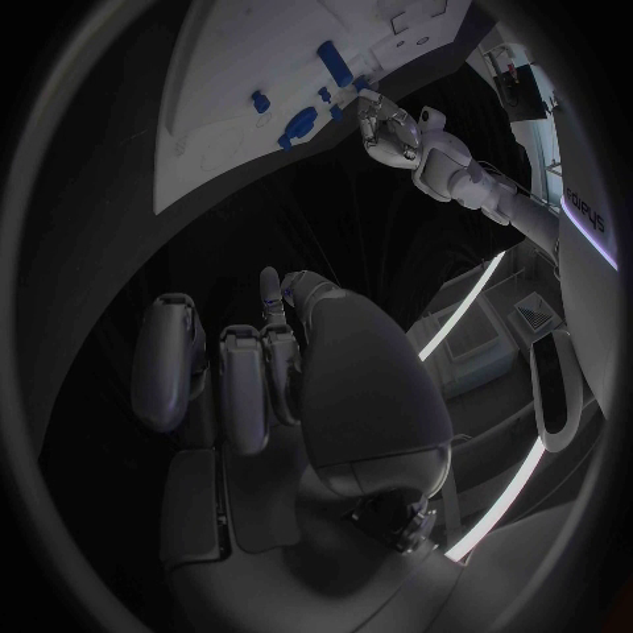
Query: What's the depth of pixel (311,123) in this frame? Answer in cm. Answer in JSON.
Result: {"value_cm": 23.8}
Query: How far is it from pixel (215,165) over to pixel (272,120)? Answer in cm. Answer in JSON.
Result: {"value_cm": 9.3}
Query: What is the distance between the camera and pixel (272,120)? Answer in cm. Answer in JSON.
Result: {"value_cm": 18.6}
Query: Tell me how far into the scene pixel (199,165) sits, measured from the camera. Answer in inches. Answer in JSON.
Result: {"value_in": 6.0}
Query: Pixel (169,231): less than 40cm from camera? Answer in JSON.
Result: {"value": true}
